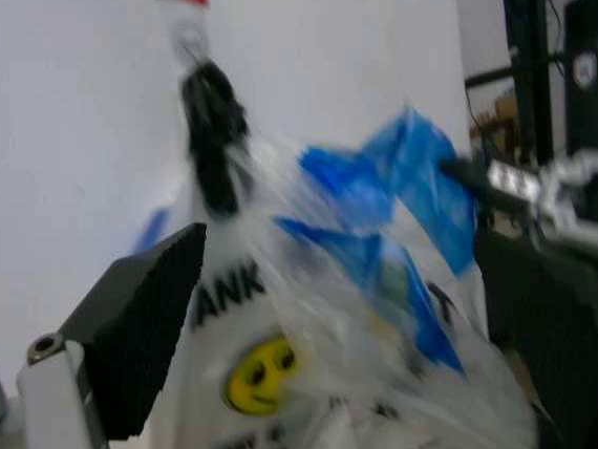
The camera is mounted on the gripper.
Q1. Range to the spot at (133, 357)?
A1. about 8.2 cm

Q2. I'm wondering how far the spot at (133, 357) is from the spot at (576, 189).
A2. about 23.1 cm

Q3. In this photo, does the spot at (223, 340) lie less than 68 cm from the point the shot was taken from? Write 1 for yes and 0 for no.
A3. 1

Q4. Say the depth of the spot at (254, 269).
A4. about 38.4 cm

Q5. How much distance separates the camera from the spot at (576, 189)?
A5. about 19.0 cm

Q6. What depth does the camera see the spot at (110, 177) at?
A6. about 32.1 cm

